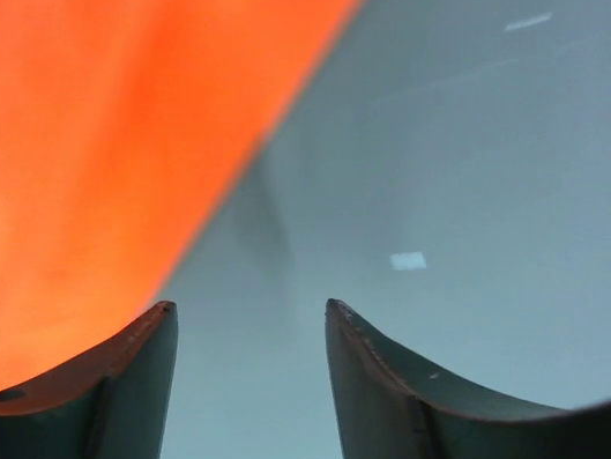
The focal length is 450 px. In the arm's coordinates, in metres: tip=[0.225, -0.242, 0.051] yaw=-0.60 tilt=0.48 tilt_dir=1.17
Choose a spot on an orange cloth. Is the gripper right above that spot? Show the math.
Orange cloth: pixel (45, 148)
Where the gripper would land: (260, 262)
Gap right in the image ≈ -0.083 m
Gap up in the image ≈ 0.046 m
Image right, in the arm's axes = (cos(yaw), sin(yaw)) = (cos(-0.60), sin(-0.60)) = (0.825, -0.565)
Image up, in the arm's axes = (-sin(yaw), cos(yaw)) = (0.565, 0.825)
Move = gap right × image right + gap up × image up = -0.083 × (0.825, -0.565) + 0.046 × (0.565, 0.825) = (-0.042, 0.085) m
New position = tip + move = (0.225, -0.242) + (-0.042, 0.085) = (0.183, -0.157) m
Distance to move = √((-0.042)² + 0.085²) = 0.095 m
Lined up (within 0.02 m)? 0.095 ≥ 0.02, so no
